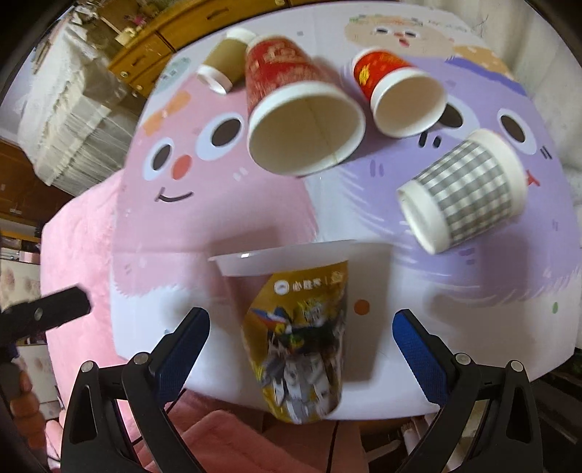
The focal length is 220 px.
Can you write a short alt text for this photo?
Several patterned cups lie on a round surface printed with colorful cartoon faces, with black gripper parts at the edges.
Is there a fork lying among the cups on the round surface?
No, there is no fork there.
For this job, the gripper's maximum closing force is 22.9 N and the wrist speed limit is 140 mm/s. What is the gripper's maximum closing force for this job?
22.9 N
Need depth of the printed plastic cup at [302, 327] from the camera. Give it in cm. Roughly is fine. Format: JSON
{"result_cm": 11}
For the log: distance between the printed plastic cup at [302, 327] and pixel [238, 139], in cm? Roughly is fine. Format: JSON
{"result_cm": 21}
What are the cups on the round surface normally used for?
Holding drinks
